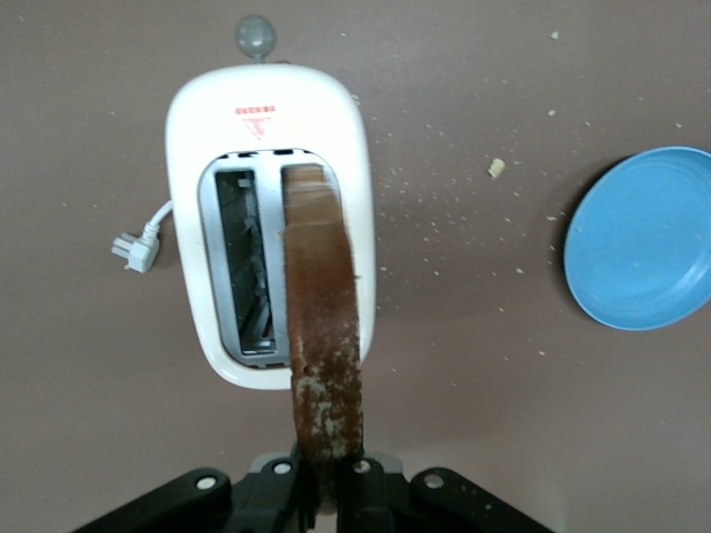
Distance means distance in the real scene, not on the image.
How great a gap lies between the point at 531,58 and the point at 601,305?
0.276 meters

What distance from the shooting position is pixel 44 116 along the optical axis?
0.393m

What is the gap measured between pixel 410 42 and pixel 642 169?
0.889ft

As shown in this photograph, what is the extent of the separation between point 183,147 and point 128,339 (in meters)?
0.292

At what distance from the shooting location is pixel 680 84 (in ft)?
1.398

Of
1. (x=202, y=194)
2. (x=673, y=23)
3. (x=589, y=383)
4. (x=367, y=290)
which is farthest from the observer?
(x=589, y=383)

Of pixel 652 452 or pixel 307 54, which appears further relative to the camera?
pixel 652 452

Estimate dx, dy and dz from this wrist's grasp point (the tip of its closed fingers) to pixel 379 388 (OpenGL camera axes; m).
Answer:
(0.034, -0.075, -0.340)

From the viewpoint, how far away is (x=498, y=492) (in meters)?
0.564

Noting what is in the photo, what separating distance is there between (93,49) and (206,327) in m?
0.284

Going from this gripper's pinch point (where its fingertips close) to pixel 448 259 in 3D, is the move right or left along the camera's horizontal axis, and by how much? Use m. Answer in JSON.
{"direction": "right", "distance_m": 0.106}

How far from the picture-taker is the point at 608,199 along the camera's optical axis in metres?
0.449

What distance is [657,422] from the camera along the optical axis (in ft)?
1.797

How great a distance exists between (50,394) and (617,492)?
720mm

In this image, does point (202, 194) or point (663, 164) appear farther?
point (663, 164)

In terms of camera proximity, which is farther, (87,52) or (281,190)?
(87,52)

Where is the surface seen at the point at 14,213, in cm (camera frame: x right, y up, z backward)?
(-33.7, 5.6, -41.7)

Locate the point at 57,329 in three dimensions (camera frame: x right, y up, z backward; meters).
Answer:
(-0.322, -0.062, -0.455)

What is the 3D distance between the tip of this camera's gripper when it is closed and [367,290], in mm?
143

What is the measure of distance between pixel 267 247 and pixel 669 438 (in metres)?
0.587

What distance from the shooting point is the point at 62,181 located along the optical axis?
1.349ft

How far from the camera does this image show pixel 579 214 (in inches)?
17.34

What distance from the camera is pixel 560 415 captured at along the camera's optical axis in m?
0.534

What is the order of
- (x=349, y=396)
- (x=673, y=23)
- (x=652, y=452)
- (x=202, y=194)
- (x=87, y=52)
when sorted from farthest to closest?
(x=652, y=452) → (x=673, y=23) → (x=87, y=52) → (x=202, y=194) → (x=349, y=396)

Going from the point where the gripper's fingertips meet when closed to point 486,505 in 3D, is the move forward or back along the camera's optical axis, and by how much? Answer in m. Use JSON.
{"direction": "back", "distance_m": 0.066}

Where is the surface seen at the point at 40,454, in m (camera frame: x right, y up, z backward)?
(-0.371, -0.214, -0.498)

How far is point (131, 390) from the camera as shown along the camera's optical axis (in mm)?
482
